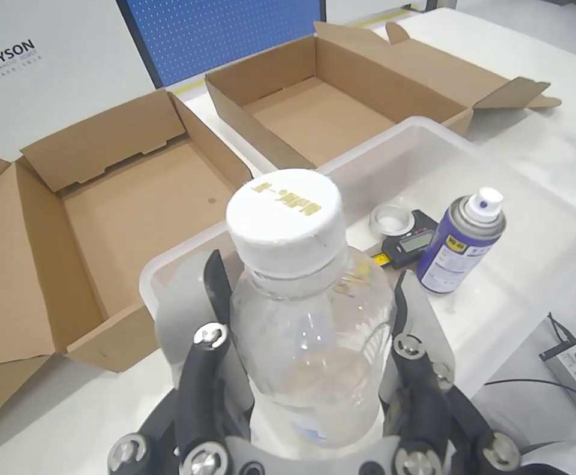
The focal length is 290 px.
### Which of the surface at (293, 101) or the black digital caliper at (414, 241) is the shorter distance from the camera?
the black digital caliper at (414, 241)

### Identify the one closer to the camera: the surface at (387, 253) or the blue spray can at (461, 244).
the blue spray can at (461, 244)

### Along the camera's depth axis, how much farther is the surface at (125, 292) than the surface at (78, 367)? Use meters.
roughly 0.044 m

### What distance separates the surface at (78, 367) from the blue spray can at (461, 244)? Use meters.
roughly 0.357 m

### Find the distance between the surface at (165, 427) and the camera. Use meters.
roughly 0.075 m

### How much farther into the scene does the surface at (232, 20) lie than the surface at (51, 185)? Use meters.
roughly 1.860 m

